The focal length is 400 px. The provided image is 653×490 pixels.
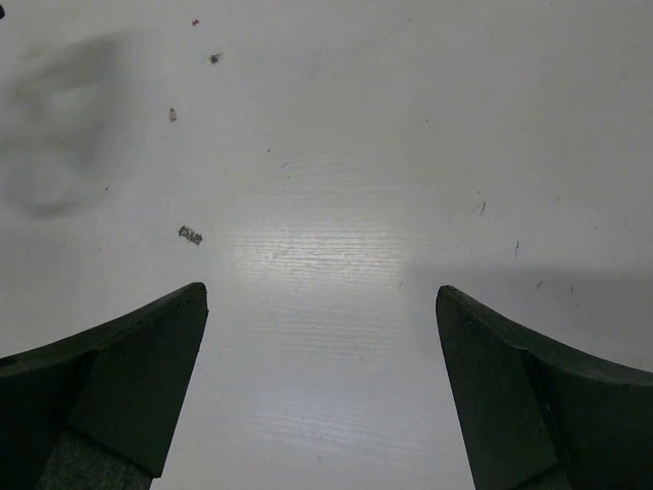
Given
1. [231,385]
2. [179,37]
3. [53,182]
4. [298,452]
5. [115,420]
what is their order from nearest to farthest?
[115,420] → [298,452] → [231,385] → [179,37] → [53,182]

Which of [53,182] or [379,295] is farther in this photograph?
[53,182]

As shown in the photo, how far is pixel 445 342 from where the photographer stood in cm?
14.0

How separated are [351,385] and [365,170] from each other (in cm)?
17.2

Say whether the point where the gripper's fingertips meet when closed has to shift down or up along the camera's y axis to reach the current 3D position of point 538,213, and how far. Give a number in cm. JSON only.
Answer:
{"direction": "up", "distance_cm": 3.9}

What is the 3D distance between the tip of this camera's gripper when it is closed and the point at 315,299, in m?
0.186

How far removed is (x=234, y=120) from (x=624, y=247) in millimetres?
321

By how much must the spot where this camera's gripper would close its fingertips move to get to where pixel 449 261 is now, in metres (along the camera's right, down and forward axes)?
(0.090, -0.005, 0.146)

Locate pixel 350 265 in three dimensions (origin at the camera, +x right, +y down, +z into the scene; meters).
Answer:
(0.012, 0.019, 0.323)

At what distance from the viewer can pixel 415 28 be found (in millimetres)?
308

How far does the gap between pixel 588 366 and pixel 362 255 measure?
24.6 cm

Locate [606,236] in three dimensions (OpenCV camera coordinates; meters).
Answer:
(0.178, -0.004, 0.260)

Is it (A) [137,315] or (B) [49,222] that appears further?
(B) [49,222]

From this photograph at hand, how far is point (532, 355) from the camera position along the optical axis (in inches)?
3.23

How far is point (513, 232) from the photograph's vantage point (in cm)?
28.0

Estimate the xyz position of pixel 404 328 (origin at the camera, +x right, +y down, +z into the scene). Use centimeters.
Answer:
(5.3, 6.6, 30.6)

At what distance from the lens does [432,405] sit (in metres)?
0.297

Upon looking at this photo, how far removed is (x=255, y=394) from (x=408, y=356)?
0.468 ft

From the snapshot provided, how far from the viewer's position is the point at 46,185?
454mm

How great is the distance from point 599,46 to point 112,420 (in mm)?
332

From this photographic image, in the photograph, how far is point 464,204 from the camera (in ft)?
0.959

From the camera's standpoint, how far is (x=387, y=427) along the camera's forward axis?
0.310 metres

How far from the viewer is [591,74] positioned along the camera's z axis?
0.265 meters

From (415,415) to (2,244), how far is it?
514 mm

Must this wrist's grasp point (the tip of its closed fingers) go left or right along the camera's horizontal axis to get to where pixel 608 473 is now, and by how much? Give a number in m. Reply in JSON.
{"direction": "right", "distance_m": 0.047}

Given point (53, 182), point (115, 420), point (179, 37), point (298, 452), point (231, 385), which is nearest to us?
point (115, 420)

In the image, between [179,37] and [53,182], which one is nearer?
[179,37]
